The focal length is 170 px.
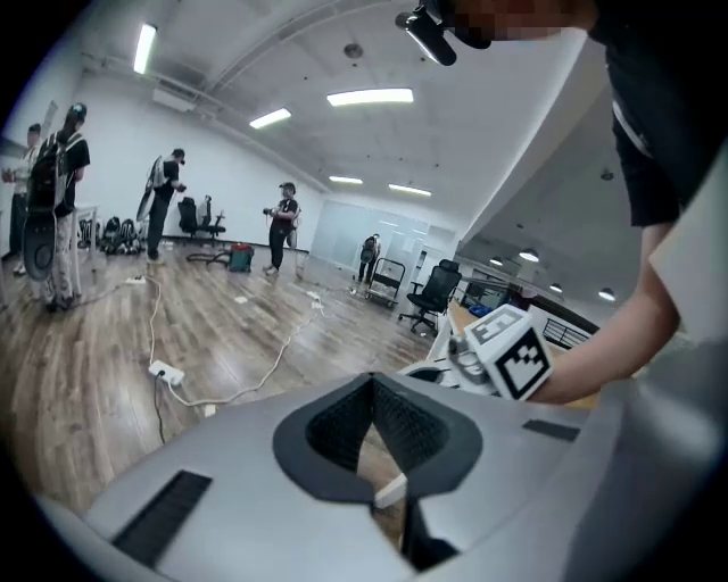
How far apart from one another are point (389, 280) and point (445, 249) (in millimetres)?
3008

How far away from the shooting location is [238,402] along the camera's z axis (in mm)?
653

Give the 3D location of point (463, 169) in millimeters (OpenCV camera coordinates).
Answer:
(2311, -2796, 3231)

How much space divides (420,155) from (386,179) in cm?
186.5

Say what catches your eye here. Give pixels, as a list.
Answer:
- power strip (167,371)

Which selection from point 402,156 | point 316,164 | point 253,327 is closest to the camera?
point 253,327

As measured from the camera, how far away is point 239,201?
358.3 centimetres

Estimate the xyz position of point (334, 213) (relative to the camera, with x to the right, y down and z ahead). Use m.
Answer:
(-1.096, -2.762, 5.913)

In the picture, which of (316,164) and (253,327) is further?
(316,164)

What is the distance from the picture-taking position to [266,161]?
3687mm

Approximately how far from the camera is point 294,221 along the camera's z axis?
2.744 metres

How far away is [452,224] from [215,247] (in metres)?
6.206

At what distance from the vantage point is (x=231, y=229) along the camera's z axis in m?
3.692

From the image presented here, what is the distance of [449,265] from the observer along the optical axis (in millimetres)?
2484

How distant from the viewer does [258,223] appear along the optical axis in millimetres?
4325

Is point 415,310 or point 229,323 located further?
point 415,310

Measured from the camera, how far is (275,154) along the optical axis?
11.222 feet

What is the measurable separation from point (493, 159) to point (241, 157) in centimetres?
567.9
